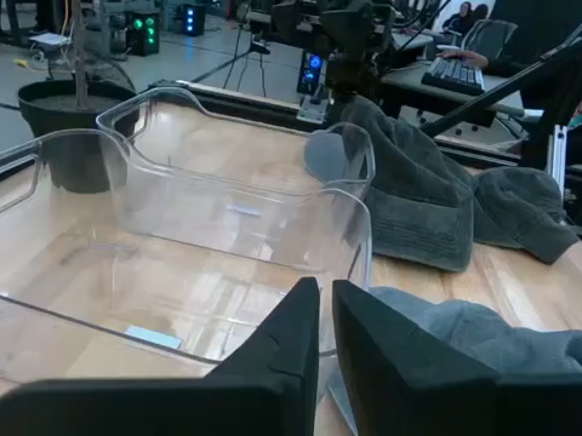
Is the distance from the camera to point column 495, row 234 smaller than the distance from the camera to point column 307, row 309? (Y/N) N
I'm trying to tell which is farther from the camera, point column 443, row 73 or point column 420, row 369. point column 443, row 73
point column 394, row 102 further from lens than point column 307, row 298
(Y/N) Y
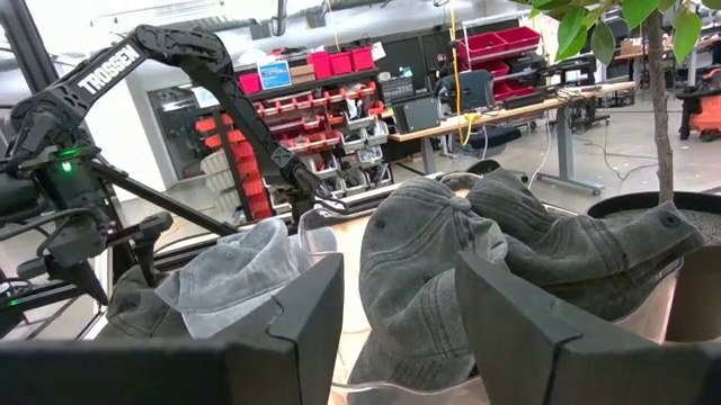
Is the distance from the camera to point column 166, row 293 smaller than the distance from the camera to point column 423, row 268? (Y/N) N
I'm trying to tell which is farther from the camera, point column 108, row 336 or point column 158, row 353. point column 108, row 336
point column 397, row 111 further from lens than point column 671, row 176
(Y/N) Y
